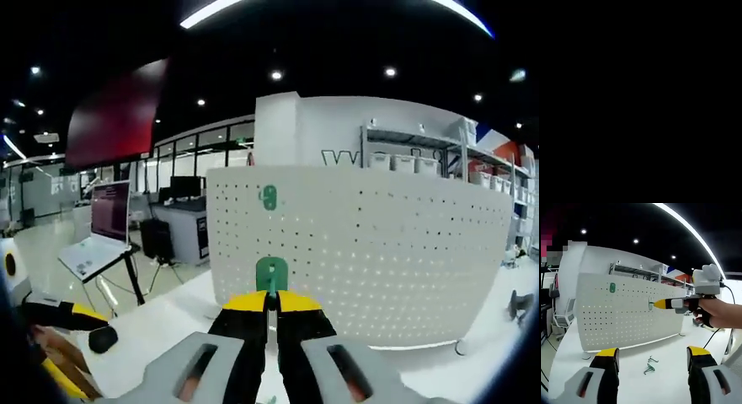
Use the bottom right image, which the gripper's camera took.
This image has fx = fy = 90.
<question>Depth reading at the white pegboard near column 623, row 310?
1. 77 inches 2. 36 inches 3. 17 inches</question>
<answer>3.</answer>
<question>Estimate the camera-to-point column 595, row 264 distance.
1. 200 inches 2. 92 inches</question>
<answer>2.</answer>
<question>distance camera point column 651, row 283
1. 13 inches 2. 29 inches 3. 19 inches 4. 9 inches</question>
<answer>3.</answer>
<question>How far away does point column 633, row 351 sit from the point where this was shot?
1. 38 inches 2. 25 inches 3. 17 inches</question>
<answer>3.</answer>
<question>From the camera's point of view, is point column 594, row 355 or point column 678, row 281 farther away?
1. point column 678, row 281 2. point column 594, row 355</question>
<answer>1.</answer>
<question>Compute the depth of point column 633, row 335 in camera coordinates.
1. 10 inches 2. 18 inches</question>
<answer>2.</answer>
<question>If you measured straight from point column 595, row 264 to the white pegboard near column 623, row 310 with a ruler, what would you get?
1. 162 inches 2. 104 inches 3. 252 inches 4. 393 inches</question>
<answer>2.</answer>
